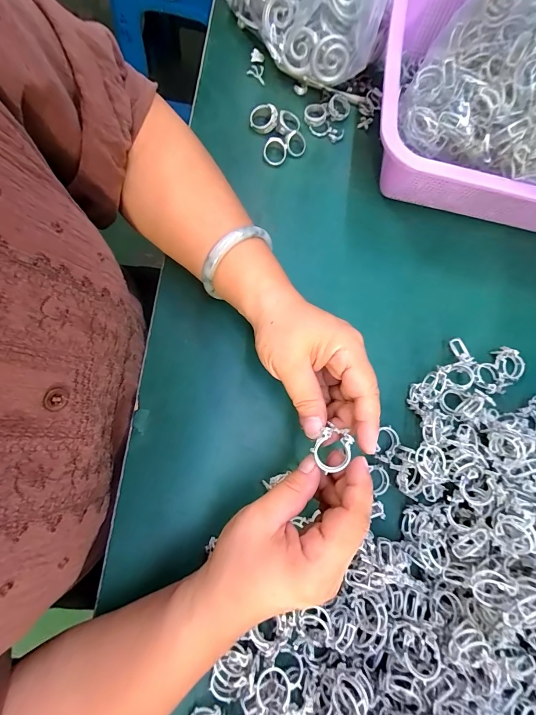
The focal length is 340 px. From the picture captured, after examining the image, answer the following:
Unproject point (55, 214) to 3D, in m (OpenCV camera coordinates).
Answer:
(-0.121, -0.082, 0.195)

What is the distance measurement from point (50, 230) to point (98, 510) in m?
0.172

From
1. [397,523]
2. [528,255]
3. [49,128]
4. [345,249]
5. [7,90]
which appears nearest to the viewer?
[7,90]

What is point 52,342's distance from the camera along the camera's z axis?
7.32 inches

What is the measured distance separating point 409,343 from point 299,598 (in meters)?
0.242

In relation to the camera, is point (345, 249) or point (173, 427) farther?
point (345, 249)

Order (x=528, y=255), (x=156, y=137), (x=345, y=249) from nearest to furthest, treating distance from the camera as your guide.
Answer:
(x=156, y=137)
(x=345, y=249)
(x=528, y=255)

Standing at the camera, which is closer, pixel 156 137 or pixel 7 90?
pixel 7 90

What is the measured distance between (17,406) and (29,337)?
3.5 centimetres

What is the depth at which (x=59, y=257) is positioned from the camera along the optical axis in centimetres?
18.8

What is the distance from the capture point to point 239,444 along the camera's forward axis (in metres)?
0.298

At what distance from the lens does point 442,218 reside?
1.179ft

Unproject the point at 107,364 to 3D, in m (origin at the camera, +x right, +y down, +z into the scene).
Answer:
(-0.105, 0.005, 0.223)

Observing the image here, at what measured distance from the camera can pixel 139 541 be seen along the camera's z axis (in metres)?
0.270

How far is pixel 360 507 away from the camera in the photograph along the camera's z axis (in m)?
0.194

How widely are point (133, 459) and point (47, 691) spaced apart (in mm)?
140

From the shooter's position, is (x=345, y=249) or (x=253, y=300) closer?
(x=253, y=300)

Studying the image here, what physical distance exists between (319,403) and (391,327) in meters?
0.145

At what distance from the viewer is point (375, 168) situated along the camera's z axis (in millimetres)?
364

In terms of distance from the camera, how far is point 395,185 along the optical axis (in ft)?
1.057

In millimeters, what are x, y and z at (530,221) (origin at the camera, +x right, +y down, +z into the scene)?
(266, -138, 340)

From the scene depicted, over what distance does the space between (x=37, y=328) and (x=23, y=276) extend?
0.088ft

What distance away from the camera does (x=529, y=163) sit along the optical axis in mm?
271
